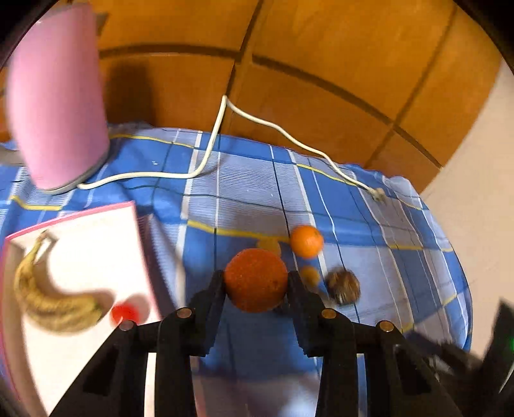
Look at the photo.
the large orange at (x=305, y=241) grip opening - 0.040 m
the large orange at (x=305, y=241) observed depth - 0.215 m
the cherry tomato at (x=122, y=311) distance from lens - 0.111 m
